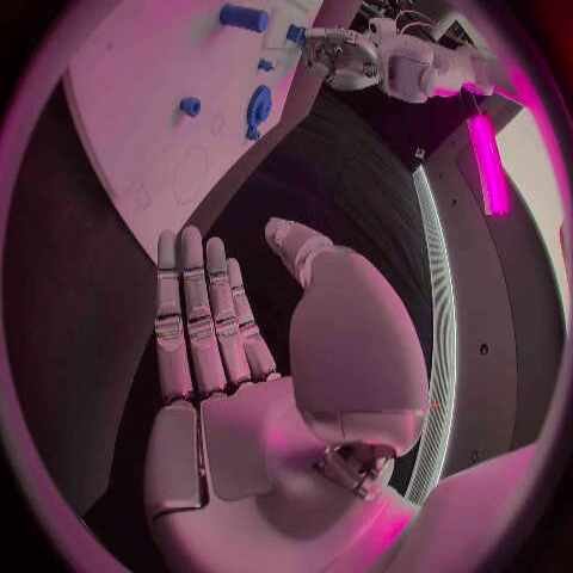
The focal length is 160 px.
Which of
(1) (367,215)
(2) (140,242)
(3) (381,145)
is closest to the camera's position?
(2) (140,242)

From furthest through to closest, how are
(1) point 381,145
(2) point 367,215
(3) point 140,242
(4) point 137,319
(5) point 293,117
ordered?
(1) point 381,145, (2) point 367,215, (5) point 293,117, (4) point 137,319, (3) point 140,242

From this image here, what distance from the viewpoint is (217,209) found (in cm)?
31.1

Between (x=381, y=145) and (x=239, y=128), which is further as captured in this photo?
(x=381, y=145)

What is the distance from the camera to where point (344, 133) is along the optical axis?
4.125 feet

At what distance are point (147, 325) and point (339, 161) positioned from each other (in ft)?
4.551

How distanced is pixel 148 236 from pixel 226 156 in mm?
158

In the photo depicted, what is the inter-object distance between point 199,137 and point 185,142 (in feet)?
0.077

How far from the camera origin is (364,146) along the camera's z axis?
1.355m

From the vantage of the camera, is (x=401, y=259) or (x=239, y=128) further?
(x=401, y=259)

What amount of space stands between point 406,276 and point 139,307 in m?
1.563

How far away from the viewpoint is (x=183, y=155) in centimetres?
13.5

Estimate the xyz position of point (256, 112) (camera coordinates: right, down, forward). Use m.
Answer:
(-0.041, -0.225, 0.202)

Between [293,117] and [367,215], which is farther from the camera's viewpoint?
[367,215]

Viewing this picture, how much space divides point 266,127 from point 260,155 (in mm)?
94

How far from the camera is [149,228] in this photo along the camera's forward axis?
139 millimetres

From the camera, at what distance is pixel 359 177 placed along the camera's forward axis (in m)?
1.140

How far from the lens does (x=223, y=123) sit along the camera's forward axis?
6.53 inches

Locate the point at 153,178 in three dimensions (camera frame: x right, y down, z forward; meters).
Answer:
(-0.122, -0.082, 0.112)

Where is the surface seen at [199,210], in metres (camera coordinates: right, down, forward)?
(-0.141, -0.105, 0.247)

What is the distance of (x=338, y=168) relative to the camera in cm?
105.0

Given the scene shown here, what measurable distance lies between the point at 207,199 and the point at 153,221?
130mm

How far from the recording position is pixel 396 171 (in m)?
1.566
